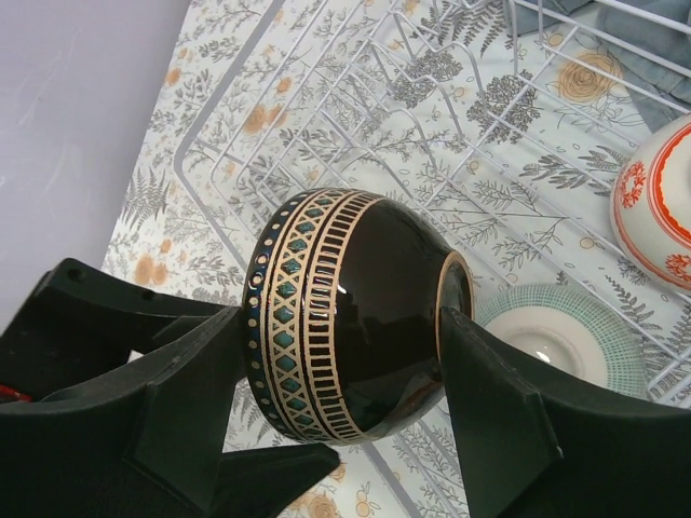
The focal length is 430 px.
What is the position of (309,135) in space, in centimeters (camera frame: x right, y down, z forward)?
(-4.0, -14.0, 46.2)

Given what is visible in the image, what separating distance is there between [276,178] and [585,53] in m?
0.311

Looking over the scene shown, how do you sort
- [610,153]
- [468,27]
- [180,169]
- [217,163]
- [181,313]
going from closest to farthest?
[181,313]
[610,153]
[468,27]
[217,163]
[180,169]

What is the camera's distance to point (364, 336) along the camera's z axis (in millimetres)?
134

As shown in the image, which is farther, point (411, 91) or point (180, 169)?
point (180, 169)

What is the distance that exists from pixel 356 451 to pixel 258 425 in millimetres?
118

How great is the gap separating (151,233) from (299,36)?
333 mm

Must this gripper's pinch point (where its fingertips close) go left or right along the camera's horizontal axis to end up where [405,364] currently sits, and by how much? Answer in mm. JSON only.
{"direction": "right", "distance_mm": 21}

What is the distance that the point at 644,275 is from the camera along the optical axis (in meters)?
0.273

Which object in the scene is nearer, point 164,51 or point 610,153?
point 610,153

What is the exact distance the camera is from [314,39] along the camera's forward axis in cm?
48.5

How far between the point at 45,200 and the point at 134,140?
16.1 centimetres

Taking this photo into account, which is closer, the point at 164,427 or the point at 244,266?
the point at 164,427

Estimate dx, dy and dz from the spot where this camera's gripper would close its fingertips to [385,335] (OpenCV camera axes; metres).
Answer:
(0.014, 0.004, -0.014)

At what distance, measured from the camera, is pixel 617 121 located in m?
0.298

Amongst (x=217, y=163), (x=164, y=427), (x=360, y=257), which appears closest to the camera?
(x=164, y=427)

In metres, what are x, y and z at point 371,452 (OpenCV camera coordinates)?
(0.022, 0.159, 0.356)

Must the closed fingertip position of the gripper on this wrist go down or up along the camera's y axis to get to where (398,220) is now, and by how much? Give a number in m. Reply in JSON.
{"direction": "up", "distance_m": 0.034}

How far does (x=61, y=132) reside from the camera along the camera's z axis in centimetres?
61.1

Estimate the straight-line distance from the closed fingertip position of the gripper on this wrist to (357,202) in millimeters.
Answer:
41

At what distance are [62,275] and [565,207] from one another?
1.026ft

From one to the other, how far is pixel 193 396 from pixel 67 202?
67.6 cm

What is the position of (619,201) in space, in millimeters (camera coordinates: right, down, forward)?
(163, -37, 251)

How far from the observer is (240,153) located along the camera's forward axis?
522 millimetres

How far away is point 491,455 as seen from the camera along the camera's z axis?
9.8 centimetres

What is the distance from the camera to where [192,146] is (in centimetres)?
58.3

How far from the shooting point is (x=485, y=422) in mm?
102
